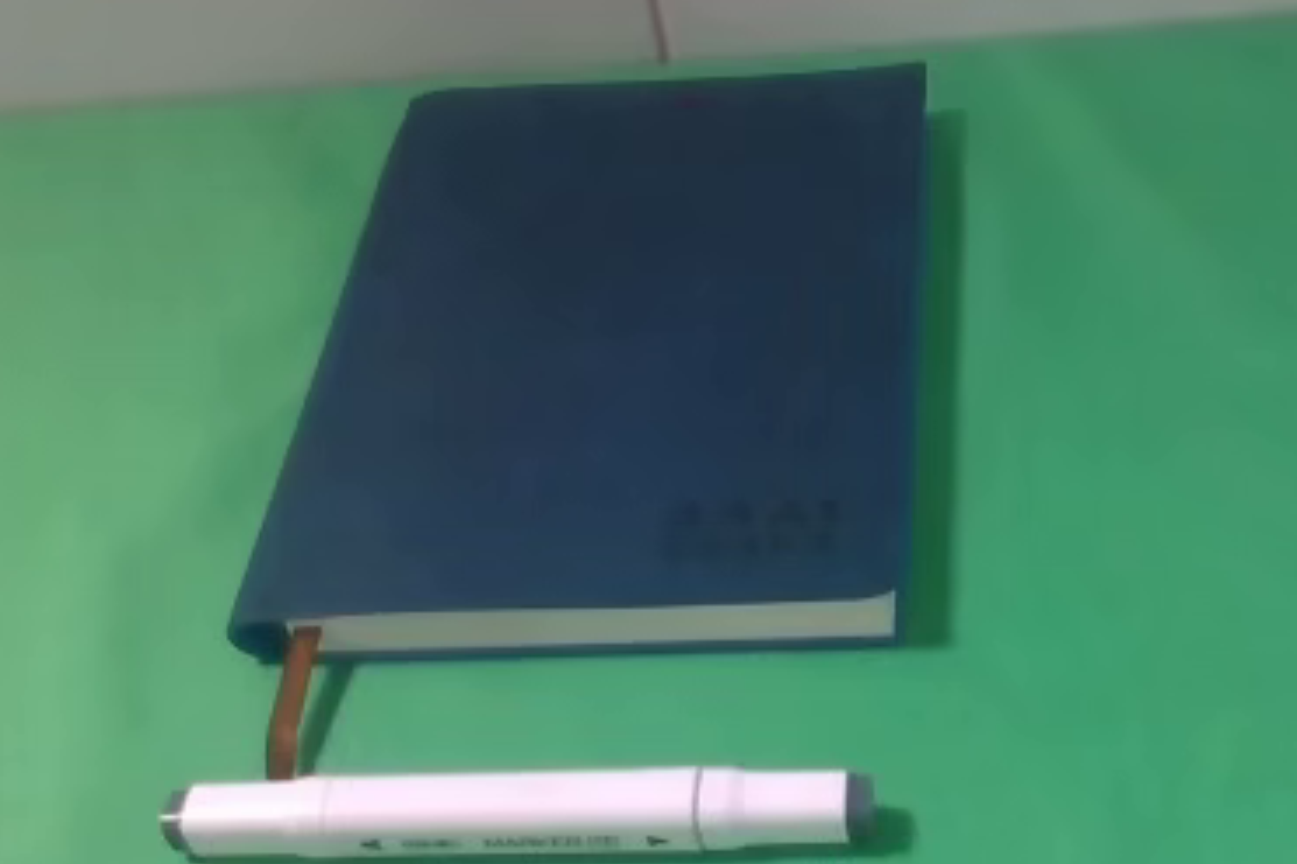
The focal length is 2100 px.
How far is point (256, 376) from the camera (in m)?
0.579
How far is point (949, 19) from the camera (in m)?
0.668
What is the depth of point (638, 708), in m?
0.486
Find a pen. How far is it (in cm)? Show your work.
Location: (515, 809)
Opposite edges: (162, 820), (868, 807)
Size in the image = sqrt((868 - 162)^2 + (820 - 807)^2) = 706 px
True size ≈ 15.3 cm
Depth = focal length * true size / size in the image = 2100 * 15.3 / 706 = 45.5 cm
